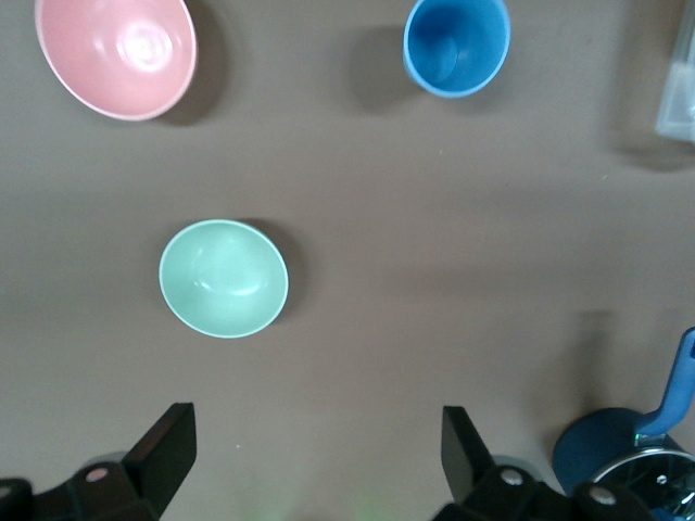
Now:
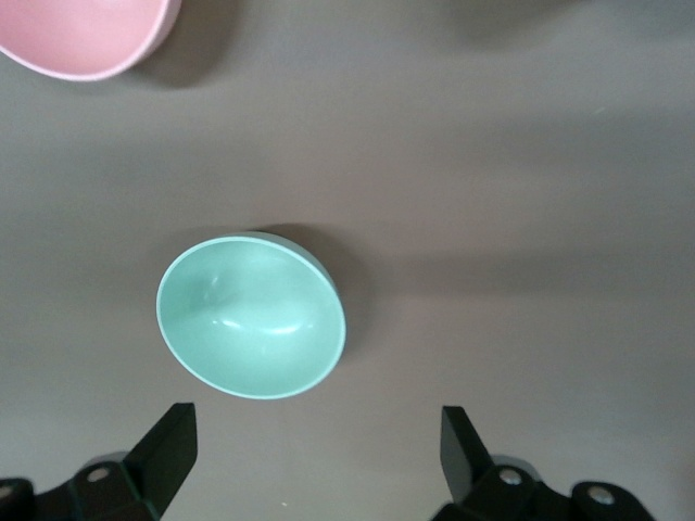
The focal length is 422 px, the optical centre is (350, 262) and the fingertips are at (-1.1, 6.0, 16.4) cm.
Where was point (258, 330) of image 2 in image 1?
[227, 291]
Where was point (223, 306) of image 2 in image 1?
[204, 274]
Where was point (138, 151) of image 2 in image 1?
[149, 165]
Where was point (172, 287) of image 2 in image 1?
[171, 256]
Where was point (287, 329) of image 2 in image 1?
[246, 291]
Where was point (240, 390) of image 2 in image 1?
[211, 331]
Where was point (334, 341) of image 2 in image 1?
[279, 298]
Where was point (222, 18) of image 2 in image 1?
[215, 86]
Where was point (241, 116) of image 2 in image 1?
[222, 146]
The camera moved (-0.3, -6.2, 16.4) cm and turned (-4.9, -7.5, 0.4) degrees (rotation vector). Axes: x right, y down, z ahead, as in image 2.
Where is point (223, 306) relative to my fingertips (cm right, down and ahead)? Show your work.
Match in image 1: (204, 274)
Lens distortion: small
Without the rotation = (204, 274) rotated by (4.9, 7.5, -0.4) degrees = (263, 239)
Shift in y = 239 - 306 = -67 px
Pixels from centre = 239 - 262 = -23 px
Depth = (focal length * move down - pixels from centre * move ahead) / shift = (422 * (-6.2) - (-23) * 16.4) / (-67) = (-2616.4 - (-377.2)) / (-67) = -2239.2 / (-67) = 33.4 cm
Right of the camera = (x - centre x) * depth / focal length = (223 - 350) * 33.4 / 422 = -10.1 cm
Down from the camera = (y - centre y) * depth / focal length = (306 - 262) * 33.4 / 422 = 3.5 cm
From the fingertips = (right, down, depth) - fingertips = (-10.1, 3.5, 33.4) - (-1.1, 6.0, 16.4) = (-9.0, -2.5, 17.0) cm
If I closed now, would that point be between the fingertips? no
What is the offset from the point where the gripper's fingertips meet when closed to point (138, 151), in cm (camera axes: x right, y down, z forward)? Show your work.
Match in image 1: (149, 165)
Lens distortion: small
Without the rotation = (149, 165) rotated by (4.9, 7.5, -0.4) degrees = (209, 133)
Shift in x = 209 - 138 = 71 px
Pixels from centre = 209 - 350 = -141 px
Depth = (focal length * move right - pixels from centre * move ahead) / shift = (422 * (-0.3) - (-141) * 16.4) / 71 = (-126.6 - (-2312.4)) / 71 = 2185.8 / 71 = 30.8 cm
Right of the camera: about -15.7 cm
Down from the camera: about -8.2 cm
From the fingertips = (right, down, depth) - fingertips = (-15.7, -8.2, 30.8) - (-1.1, 6.0, 16.4) = (-14.6, -14.2, 14.4) cm
If I closed now, would that point be between the fingertips? no
